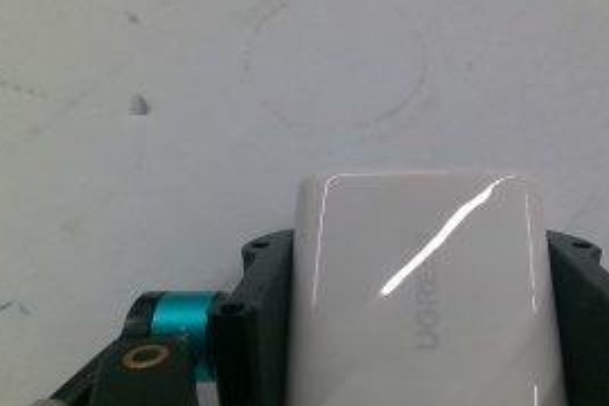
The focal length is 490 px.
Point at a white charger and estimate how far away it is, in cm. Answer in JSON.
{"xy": [427, 350], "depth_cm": 7.0}
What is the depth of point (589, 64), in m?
0.135
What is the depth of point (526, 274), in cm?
7.5
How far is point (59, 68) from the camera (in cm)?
13.5
